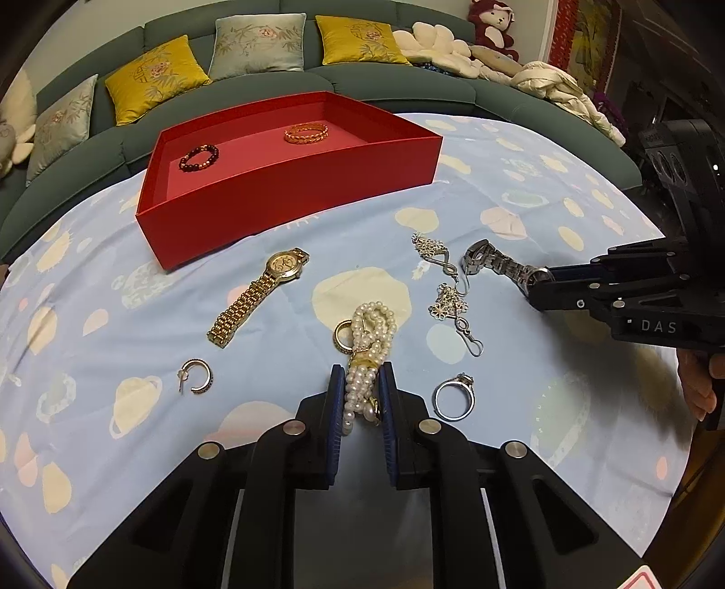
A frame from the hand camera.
> For the log: distance between the red box seen at (290, 199) and the silver watch seen at (493, 262) (cm)?
14.6cm
> For the log: distance between the green sofa seen at (362, 85) and the gold watch seen at (259, 294) (cm)?
95.5cm
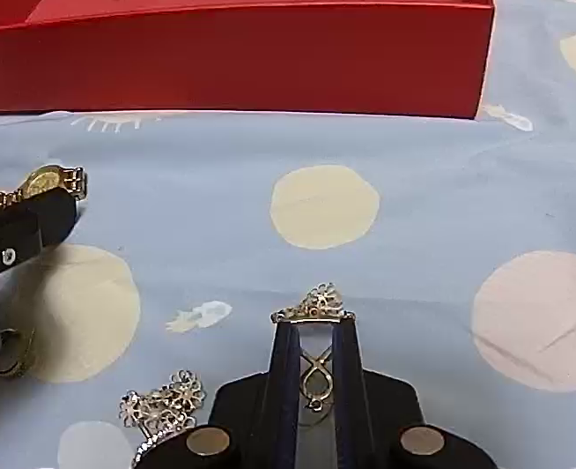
> For the log: distance between the point at (292, 229) and the point at (156, 208) (cm)?
4.9cm
> For the log: distance between the point at (379, 182) and the point at (356, 219) (cm)?
1.6cm
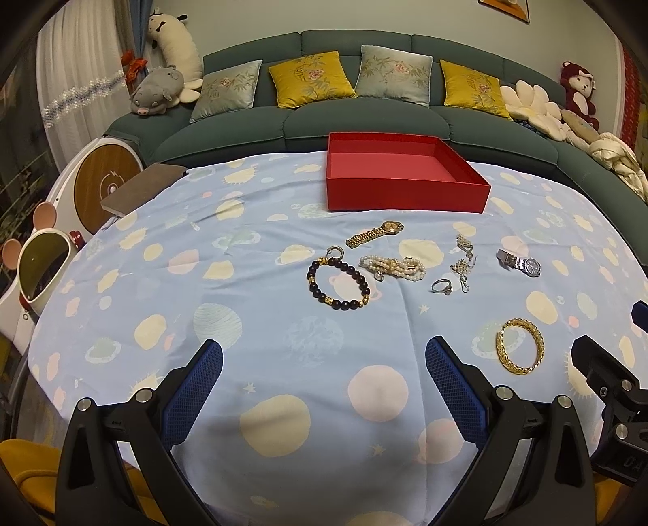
> For the log: distance between the gold watch seen at (375, 233) and the empty red box seen at (407, 190) (cm)?
7.7cm
> For the log: distance between the silver watch seen at (521, 262) and the brown notebook seen at (141, 187) (cm)?
73.4cm
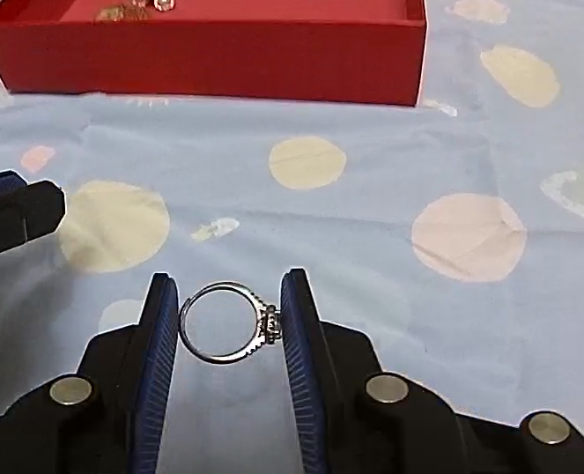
> For the log: distance between the point at (151, 428) and the point at (274, 62) (cm)?
19.4cm
> For the log: distance between the point at (15, 183) and the point at (417, 390) (cm)?
15.6cm
